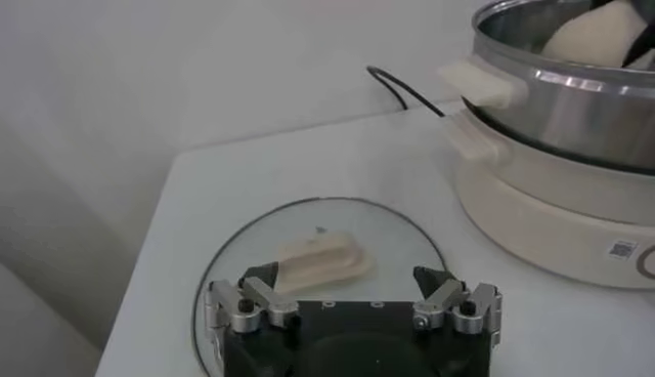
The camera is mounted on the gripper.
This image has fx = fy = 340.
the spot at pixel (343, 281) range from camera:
36.9 cm
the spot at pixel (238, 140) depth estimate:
64.2 cm
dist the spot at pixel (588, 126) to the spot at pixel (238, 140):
53.7 cm
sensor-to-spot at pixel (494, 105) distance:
29.0 cm
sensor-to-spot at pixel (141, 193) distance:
66.6 cm
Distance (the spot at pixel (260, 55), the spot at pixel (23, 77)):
36.3 cm
